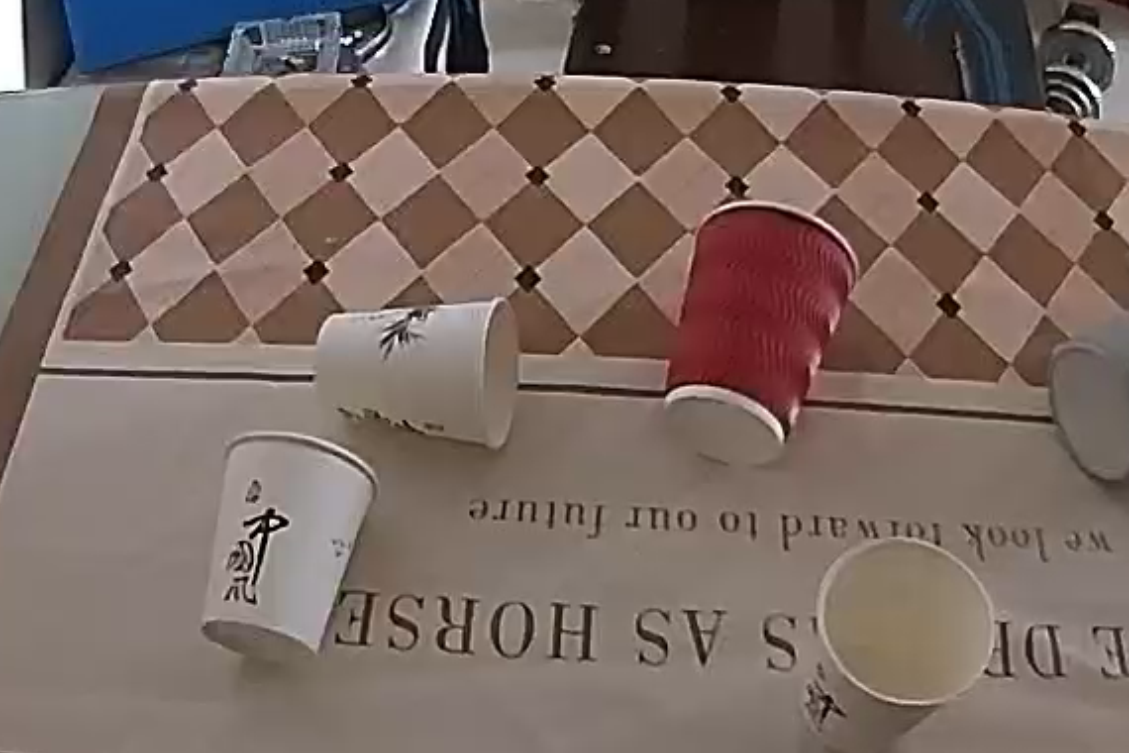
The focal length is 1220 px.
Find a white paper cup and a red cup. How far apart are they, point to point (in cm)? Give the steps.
White paper cup: pixel (294, 498), depth ~ 53.1 cm
Red cup: pixel (767, 284), depth ~ 57.3 cm
Offset in the image plane ~ 24.4 cm
Depth offset = 57.3 - 53.1 = 4.2 cm
Distance = sqrt(offset in the image plane**2 + depth offset**2) = sqrt(24.4**2 + 4.2**2) = 24.8 cm
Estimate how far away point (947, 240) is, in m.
0.681
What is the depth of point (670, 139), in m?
0.732
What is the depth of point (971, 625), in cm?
46.0
